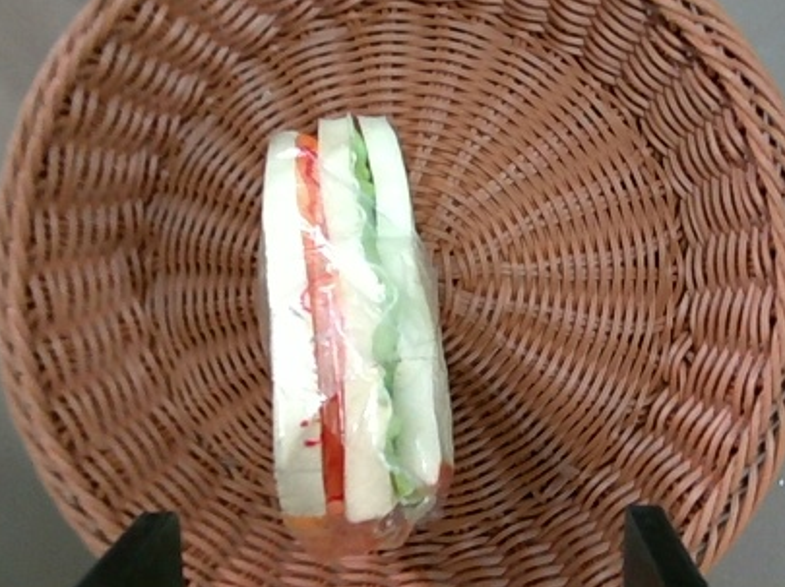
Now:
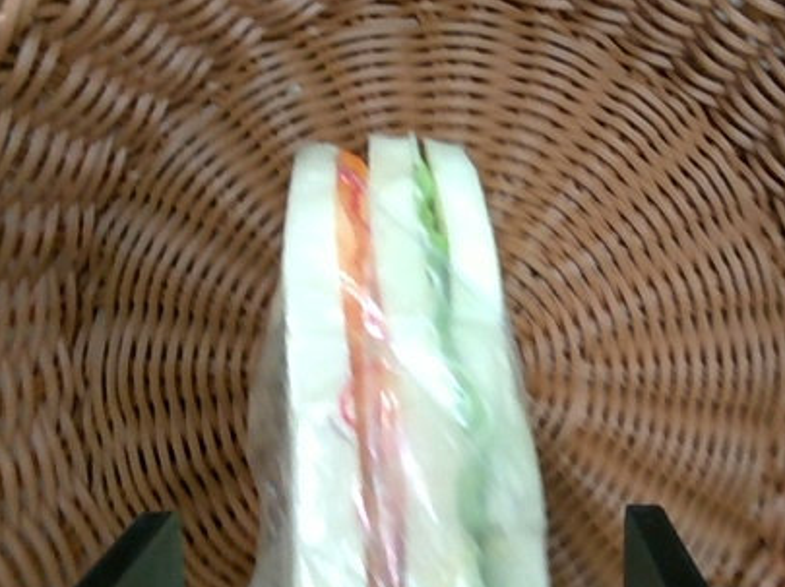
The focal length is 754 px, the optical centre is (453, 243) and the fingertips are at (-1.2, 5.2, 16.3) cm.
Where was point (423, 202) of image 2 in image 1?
[357, 161]
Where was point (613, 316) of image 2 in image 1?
[520, 226]
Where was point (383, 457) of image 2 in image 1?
[325, 325]
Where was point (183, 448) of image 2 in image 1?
[229, 362]
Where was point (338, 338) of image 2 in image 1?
[299, 259]
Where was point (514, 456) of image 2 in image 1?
[413, 316]
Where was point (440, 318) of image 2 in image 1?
[367, 238]
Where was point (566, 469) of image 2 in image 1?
[502, 342]
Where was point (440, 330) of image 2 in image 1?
[366, 246]
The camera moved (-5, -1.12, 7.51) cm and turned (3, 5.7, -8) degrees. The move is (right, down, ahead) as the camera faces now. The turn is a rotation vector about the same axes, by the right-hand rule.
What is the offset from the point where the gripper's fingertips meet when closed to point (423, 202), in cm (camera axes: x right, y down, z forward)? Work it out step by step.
Same point in image 1: (357, 161)
Lens distortion: small
Corrected for the turn = (357, 161) rotated by (-3, -5.7, 8) degrees = (290, 182)
Parallax in x = 290 − 423 = -133 px
Pixels from centre = 290 − 453 = -163 px
Depth = (focal length × move right − pixels from centre × move ahead) ÷ parallax = (754 × (-5) − (-163) × 7.51) ÷ (-133) = (-3770 − (-1224.13)) ÷ (-133) = -2545.87 ÷ (-133) = 19.1 cm
Right of the camera = (x − centre x) × depth ÷ focal length = (423 − 453) × 19.1 ÷ 754 = -0.8 cm
Down from the camera = (y − centre y) × depth ÷ focal length = (202 − 243) × 19.1 ÷ 754 = -1.0 cm
Offset = (right, down, depth) − fingertips = (-0.8, -1.0, 19.1) − (-1.2, 5.2, 16.3) = (0.4, -6.2, 2.8) cm
Between the fingers? no
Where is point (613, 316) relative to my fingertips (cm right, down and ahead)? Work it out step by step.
Same point in image 1: (520, 226)
Lens distortion: small
Corrected for the turn = (520, 226) rotated by (-3, -5.7, 8) degrees = (444, 270)
Parallax in x = 444 − 613 = -169 px
Pixels from centre = 444 − 453 = -9 px
Depth = (focal length × move right − pixels from centre × move ahead) ÷ parallax = (754 × (-5) − (-9) × 7.51) ÷ (-169) = (-3770 − (-67.59)) ÷ (-169) = -3702.41 ÷ (-169) = 21.9 cm
Right of the camera = (x − centre x) × depth ÷ focal length = (613 − 453) × 21.9 ÷ 754 = 4.6 cm
Down from the camera = (y − centre y) × depth ÷ focal length = (316 − 243) × 21.9 ÷ 754 = 2.1 cm
Offset = (right, down, depth) − fingertips = (4.6, 2.1, 21.9) − (-1.2, 5.2, 16.3) = (5.8, -3.1, 5.6) cm
Between the fingers? no
